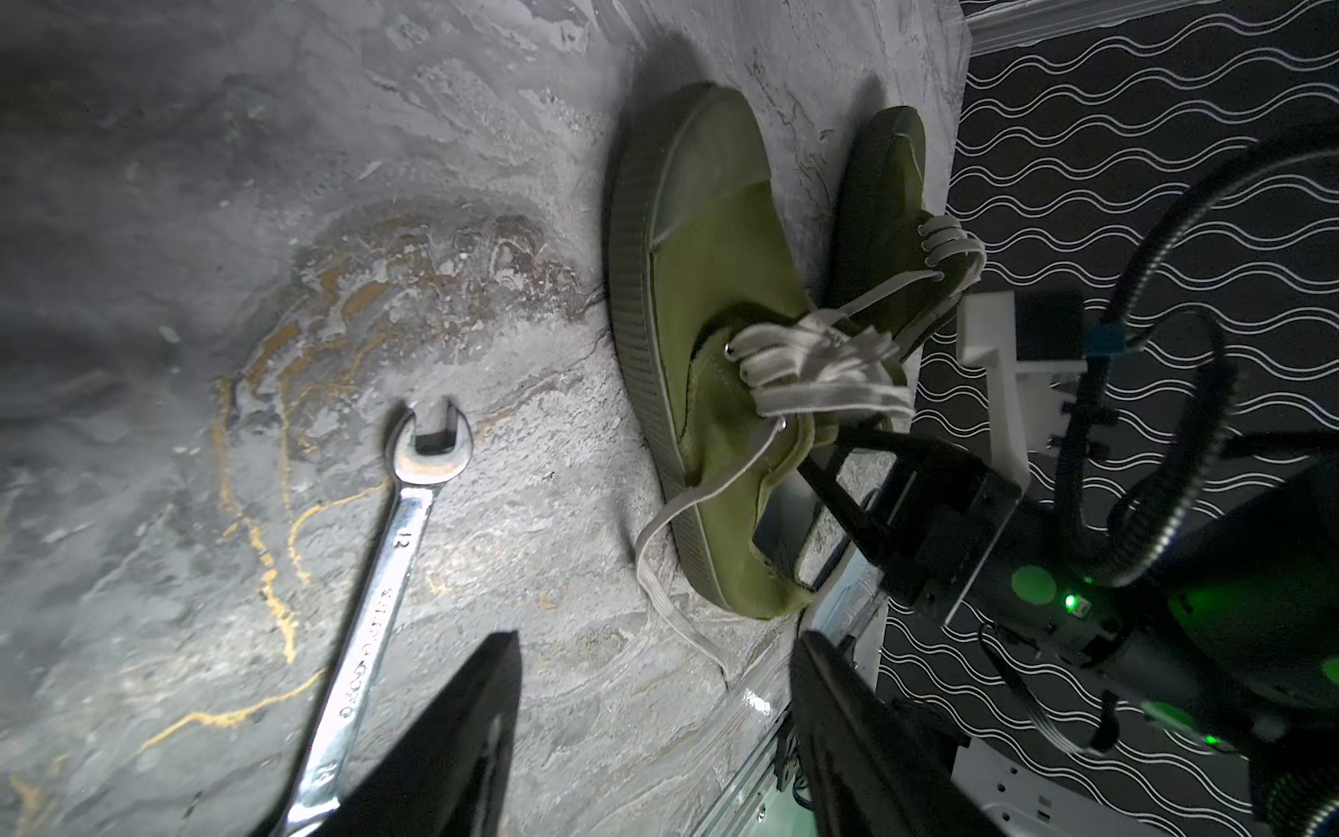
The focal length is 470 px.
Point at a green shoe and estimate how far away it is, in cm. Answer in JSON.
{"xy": [890, 239], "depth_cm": 33.8}
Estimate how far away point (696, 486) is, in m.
0.23
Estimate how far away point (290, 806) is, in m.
0.14
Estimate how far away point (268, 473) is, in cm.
12.6
